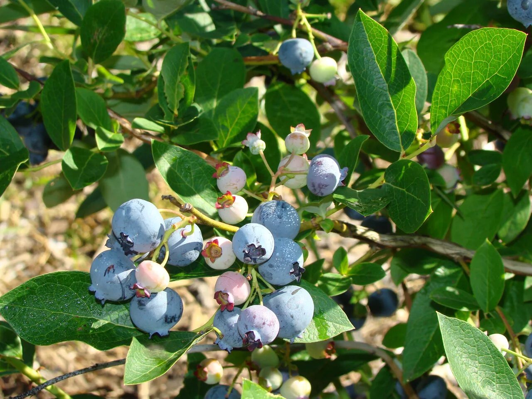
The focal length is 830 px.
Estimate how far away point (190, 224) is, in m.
0.235
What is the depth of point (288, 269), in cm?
23.7
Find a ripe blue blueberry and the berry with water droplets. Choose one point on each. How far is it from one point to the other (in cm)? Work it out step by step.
Ripe blue blueberry: pixel (291, 310), depth ≈ 23.1 cm
Berry with water droplets: pixel (156, 311), depth ≈ 23.6 cm
Offset across the image ≈ 3.8 cm
Depth offset = 23.6 − 23.1 = 0.5 cm
Distance = √(offset across the image² + depth offset²) = √(3.8² + 0.5²) = 3.8 cm
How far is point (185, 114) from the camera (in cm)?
30.2
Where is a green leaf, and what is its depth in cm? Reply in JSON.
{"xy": [382, 83], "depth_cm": 26.0}
